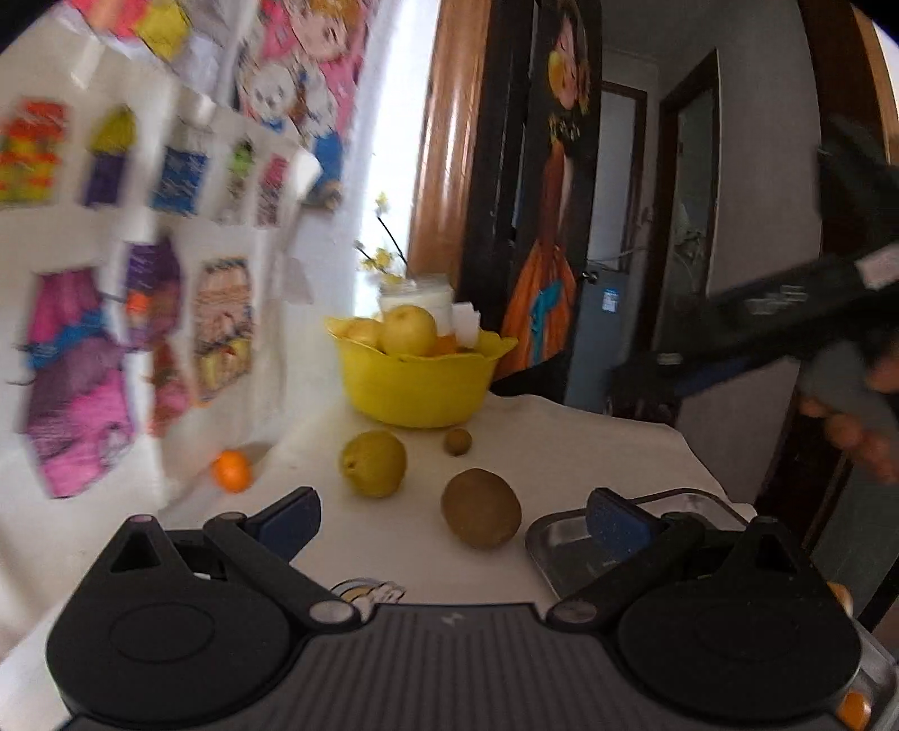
(1) If this photo were rotated a full 360 degrees, would the small orange @ (232, 470) end up to the right or left of the brownish fruit @ (478, 506)?
Solution: left
(2) Suppose someone exchanges the positions of the small orange @ (232, 470) and the brownish fruit @ (478, 506); where would the brownish fruit @ (478, 506) sit relative to the small orange @ (232, 470) in the photo, left or right?
Solution: left
(3) If the photo were read like a map with north at the top, which of the small orange @ (232, 470) or the yellow pear-like fruit @ (410, 328) would be further north?
Solution: the yellow pear-like fruit
(4) Once the picture is rotated 180 degrees, which would have the smaller top-origin y pixel value, the yellow pear-like fruit @ (410, 328) or the brownish fruit @ (478, 506)?
Solution: the brownish fruit
